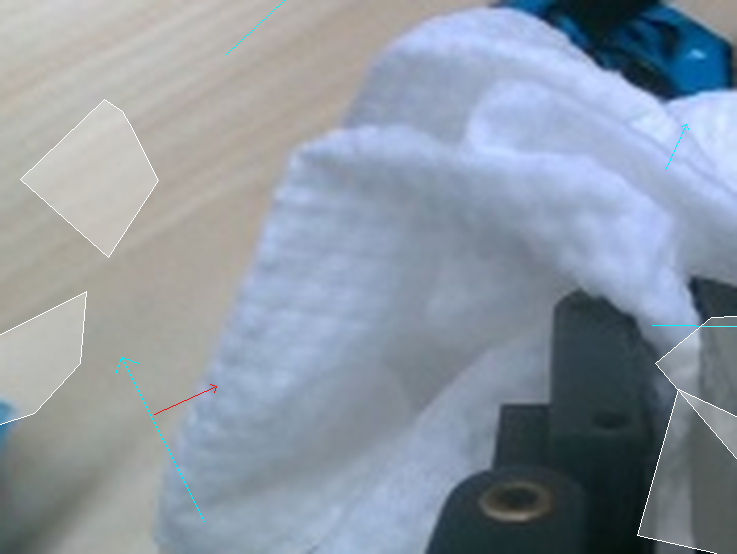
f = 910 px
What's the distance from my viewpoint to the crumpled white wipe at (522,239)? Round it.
9cm
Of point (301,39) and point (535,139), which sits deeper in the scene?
point (301,39)
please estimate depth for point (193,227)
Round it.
23cm
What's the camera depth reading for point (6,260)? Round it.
22cm
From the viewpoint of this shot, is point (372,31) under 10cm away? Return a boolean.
false
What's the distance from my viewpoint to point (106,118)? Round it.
24cm
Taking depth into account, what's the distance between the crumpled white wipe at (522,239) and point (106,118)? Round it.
17cm
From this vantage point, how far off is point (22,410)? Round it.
21cm
